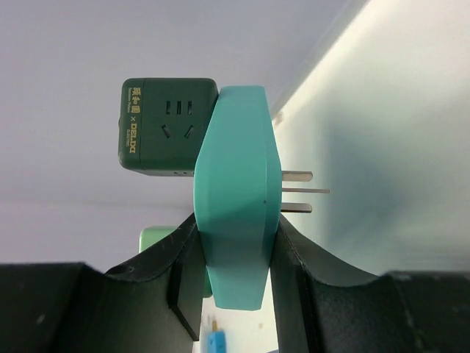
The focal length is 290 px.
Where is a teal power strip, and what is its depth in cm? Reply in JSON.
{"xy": [237, 170], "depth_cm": 10.3}
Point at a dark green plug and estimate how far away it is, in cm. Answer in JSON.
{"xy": [165, 112], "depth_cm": 16.9}
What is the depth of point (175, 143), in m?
0.167
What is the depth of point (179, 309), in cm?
7.4
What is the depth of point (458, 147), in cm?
11.5
